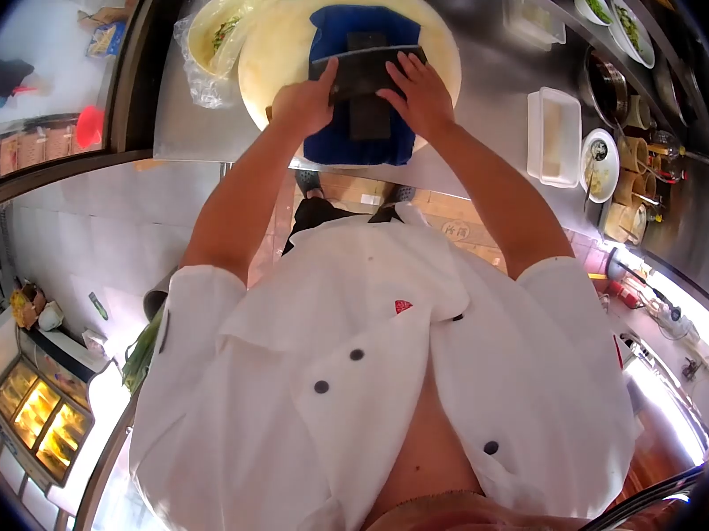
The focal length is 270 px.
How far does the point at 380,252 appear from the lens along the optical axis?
343mm

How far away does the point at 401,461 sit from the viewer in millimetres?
144

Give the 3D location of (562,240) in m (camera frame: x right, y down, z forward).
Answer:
(0.262, -0.028, 0.267)

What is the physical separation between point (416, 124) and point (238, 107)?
40.9 centimetres

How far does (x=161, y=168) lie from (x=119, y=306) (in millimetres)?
1276

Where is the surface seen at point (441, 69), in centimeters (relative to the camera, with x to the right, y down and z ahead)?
(18.1, -40.3, 43.2)

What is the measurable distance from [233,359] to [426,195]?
149.0 cm

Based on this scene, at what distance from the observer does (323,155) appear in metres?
0.489

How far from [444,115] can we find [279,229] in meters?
1.171

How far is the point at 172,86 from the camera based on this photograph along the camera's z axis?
45.4 cm

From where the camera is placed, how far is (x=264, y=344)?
0.665 ft

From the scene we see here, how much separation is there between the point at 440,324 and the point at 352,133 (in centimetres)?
37.3

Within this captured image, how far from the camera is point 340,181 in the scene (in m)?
1.348

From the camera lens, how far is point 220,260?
308mm

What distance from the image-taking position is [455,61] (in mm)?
428

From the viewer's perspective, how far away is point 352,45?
37.8 cm

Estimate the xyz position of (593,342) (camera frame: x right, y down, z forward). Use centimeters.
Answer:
(22.3, 7.5, 17.2)

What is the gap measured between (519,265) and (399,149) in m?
0.335
